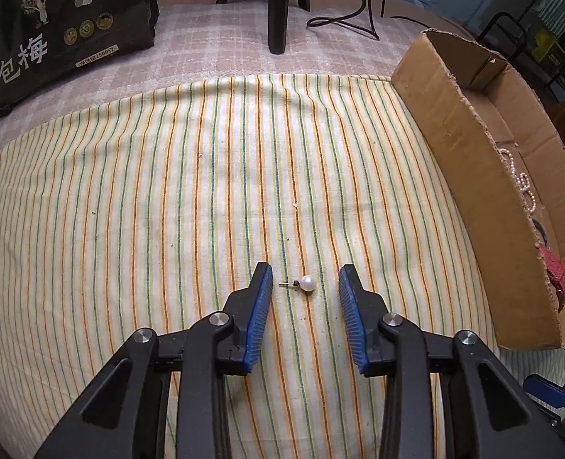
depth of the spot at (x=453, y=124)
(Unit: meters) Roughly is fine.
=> 0.13
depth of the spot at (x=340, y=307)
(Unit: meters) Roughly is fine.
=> 0.13
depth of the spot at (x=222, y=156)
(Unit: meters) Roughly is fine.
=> 0.14
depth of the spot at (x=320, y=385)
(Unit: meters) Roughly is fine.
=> 0.11
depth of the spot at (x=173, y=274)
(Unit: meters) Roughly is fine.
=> 0.12
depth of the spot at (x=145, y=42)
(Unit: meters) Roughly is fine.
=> 0.16
